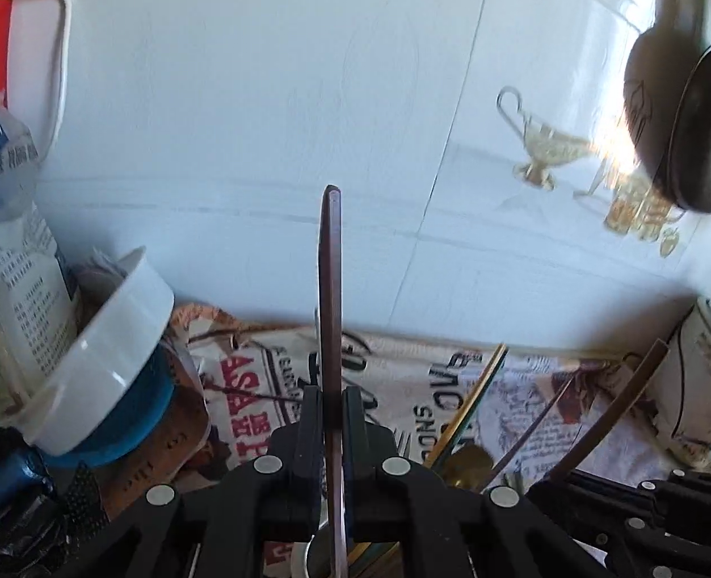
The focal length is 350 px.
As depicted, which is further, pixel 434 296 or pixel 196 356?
pixel 434 296

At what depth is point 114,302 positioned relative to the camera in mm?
170

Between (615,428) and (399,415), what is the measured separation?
359 mm

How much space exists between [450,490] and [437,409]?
31.8cm

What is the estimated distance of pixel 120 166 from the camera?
0.240m

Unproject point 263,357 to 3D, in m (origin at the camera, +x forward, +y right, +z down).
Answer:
(0.365, -0.100, 0.074)

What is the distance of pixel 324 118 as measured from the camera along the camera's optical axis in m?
0.245

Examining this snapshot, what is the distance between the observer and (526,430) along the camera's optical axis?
1.197 feet

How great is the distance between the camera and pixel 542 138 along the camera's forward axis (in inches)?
10.27

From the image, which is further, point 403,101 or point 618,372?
point 618,372

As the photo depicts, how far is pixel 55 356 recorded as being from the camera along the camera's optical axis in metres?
0.163

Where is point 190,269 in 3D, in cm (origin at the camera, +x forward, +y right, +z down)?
(31.2, -15.9, -2.0)

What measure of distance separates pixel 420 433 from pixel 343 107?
1.034 ft

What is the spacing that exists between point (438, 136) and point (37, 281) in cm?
31.4

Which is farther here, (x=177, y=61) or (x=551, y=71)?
(x=551, y=71)

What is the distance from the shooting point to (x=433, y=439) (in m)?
0.336

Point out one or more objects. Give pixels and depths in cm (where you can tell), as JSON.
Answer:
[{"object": "printed bag", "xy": [10, 285]}, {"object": "white tiled wall", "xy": [277, 86], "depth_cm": 22.5}, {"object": "newspaper-print cloth", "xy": [532, 393], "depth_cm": 41.8}, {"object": "tilted white bowl", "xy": [106, 353], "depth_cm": 16.3}]

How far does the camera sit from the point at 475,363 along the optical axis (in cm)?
37.0
